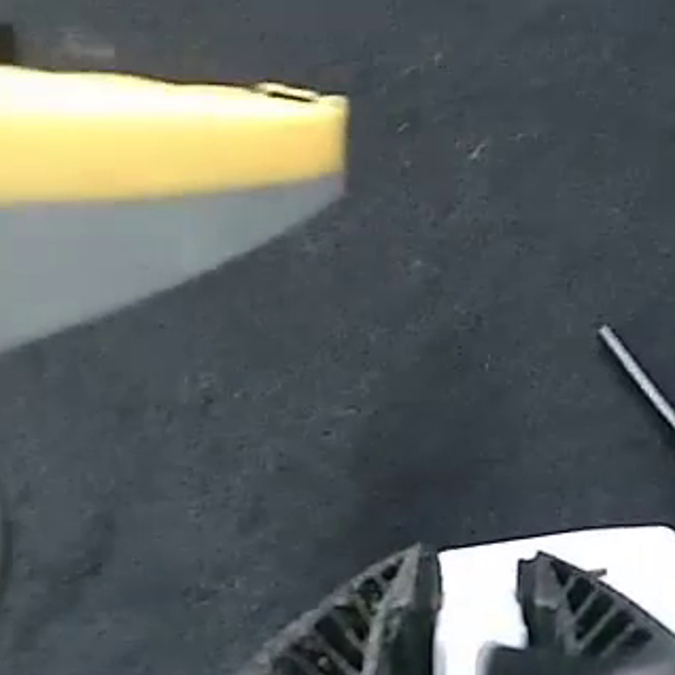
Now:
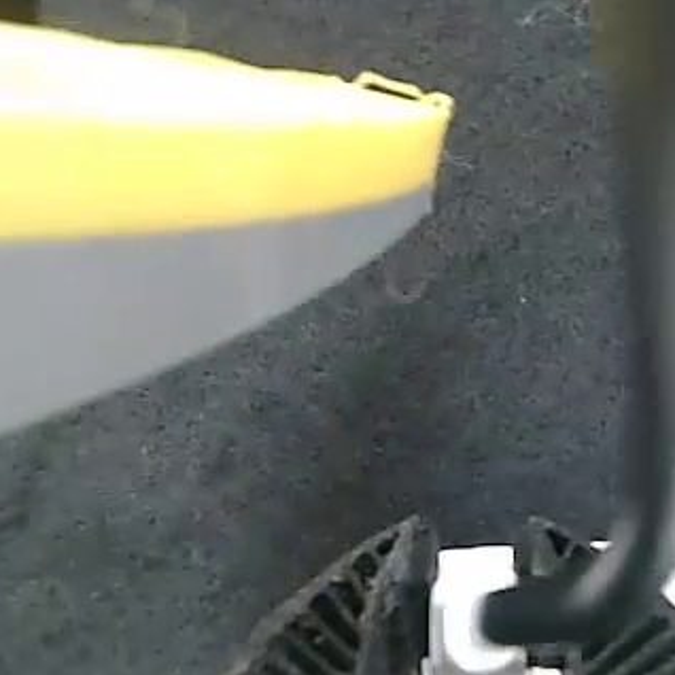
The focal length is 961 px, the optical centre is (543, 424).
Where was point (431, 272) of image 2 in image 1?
[413, 350]
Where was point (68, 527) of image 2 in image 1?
[135, 574]
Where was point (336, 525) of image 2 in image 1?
[347, 553]
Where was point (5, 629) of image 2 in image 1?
[87, 659]
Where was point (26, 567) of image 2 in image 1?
[102, 609]
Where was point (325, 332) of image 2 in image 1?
[332, 403]
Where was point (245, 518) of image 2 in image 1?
[275, 554]
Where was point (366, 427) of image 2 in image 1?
[367, 474]
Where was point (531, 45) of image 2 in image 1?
[482, 171]
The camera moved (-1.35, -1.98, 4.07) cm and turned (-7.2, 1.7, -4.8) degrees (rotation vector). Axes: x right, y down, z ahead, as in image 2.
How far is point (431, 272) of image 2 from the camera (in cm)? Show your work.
Match in image 1: (413, 350)
Lens distortion: small
With the camera's turn undone = (413, 350) rotated by (7.2, -1.7, 4.8) degrees = (393, 214)
Disparity in y = 214 - 272 = -58 px
Pixels from centre = 214 - 424 = -210 px
Depth = (focal length · move down - pixels from centre · move ahead) / disparity = (961 · (-1.98) - (-210) · 4.07) / (-58) = (-1902.78 - (-854.7)) / (-58) = -1048.08 / (-58) = 18.1 cm
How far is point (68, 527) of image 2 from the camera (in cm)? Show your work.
Match in image 1: (135, 574)
Lens distortion: small
With the camera's turn undone = (135, 574) rotated by (7.2, -1.7, 4.8) degrees = (99, 418)
Disparity in y = 418 - 527 = -109 px
Pixels from centre = 418 - 424 = -6 px
Depth = (focal length · move down - pixels from centre · move ahead) / disparity = (961 · (-1.98) - (-6) · 4.07) / (-109) = (-1902.78 - (-24.42)) / (-109) = -1878.36 / (-109) = 17.2 cm
